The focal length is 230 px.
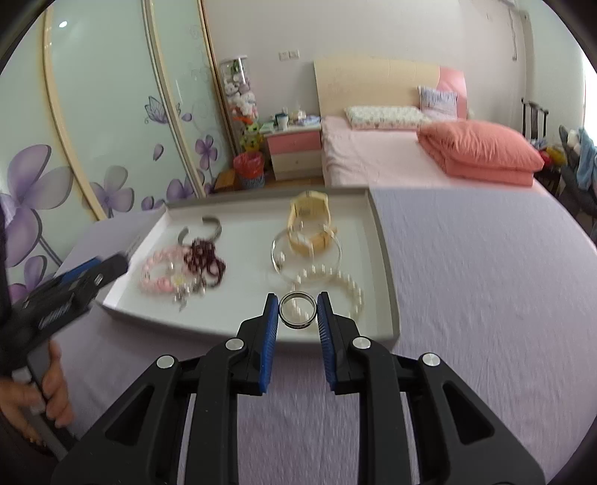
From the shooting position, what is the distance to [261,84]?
5.618ft

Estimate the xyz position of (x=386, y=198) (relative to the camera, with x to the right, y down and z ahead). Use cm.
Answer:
(13.1, -6.5, 31.8)

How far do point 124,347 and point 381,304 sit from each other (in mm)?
274

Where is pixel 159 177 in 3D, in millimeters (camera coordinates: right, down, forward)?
(-787, -368, 1099)

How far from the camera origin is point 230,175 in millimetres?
1754

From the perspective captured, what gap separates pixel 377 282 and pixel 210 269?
18.4cm

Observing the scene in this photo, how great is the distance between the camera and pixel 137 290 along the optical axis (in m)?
0.243

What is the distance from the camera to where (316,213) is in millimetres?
283

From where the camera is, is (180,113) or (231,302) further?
(180,113)

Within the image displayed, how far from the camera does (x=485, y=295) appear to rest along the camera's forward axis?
0.568 feet

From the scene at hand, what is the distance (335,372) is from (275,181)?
200.8 centimetres

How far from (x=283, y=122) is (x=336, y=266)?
1.816 m

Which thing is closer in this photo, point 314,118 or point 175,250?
point 175,250

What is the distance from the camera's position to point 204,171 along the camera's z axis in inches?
62.04

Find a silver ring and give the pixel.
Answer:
(297, 310)

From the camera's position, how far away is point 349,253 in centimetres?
24.5

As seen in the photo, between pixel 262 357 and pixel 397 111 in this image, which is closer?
pixel 262 357

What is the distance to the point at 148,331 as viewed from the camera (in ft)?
0.649
